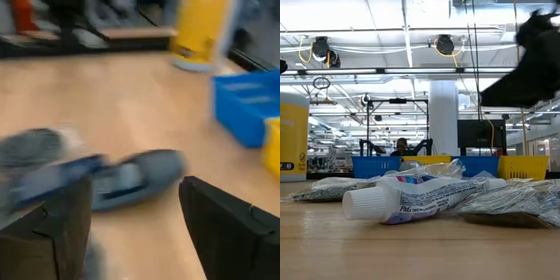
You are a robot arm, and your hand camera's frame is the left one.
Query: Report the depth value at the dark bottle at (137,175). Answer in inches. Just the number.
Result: 9.5
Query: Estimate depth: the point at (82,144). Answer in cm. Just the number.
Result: 32.9
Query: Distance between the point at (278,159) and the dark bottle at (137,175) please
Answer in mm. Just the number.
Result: 172
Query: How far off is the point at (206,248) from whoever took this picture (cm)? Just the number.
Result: 8.7
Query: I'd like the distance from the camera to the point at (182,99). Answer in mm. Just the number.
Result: 450
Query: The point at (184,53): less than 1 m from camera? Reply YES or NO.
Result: YES
